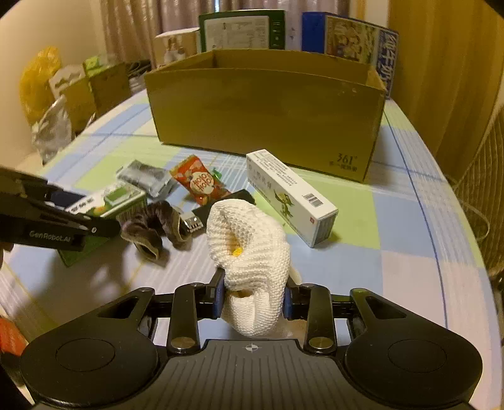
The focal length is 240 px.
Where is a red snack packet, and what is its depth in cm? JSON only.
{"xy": [189, 172], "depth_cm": 25.6}
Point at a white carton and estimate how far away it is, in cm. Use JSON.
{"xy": [310, 214], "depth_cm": 20.0}
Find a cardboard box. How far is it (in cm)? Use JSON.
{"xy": [312, 108], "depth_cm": 24.5}
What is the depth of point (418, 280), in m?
0.184
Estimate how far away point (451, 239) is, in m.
0.216
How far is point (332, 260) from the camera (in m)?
0.210
